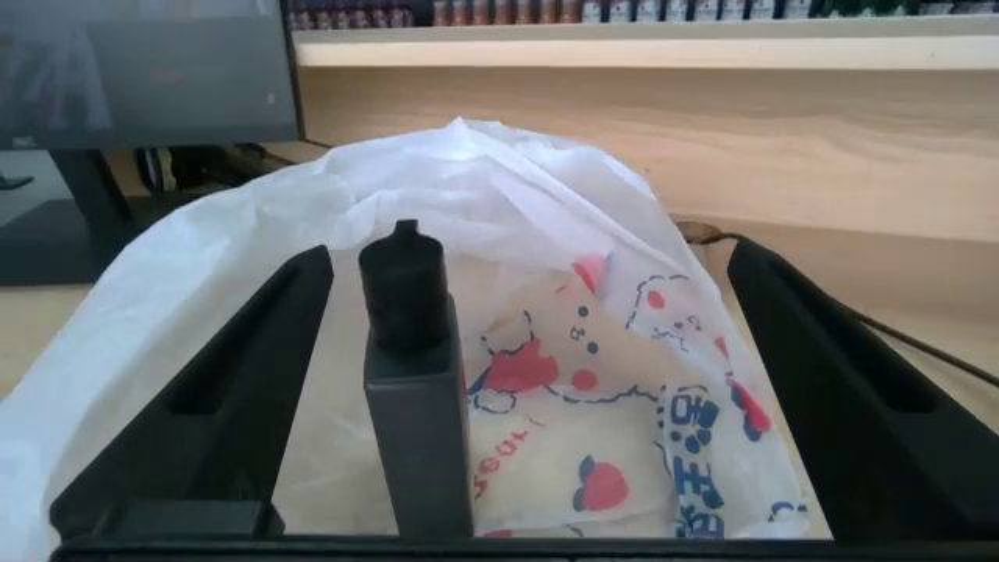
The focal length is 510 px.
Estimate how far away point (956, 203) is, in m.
0.42
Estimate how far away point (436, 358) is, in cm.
18.2
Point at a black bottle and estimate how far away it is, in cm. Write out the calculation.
Position in the image: (414, 377)
Edge pixels: (366, 387), (462, 375)
Size in pixels = sqrt((462 - 366)^2 + (387 - 375)^2) = 97 px
Actual size: about 3.3 cm
Distance = focal length * actual size / size in pixels = 510 * 3.3 / 97 = 17.4 cm
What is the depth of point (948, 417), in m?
0.07
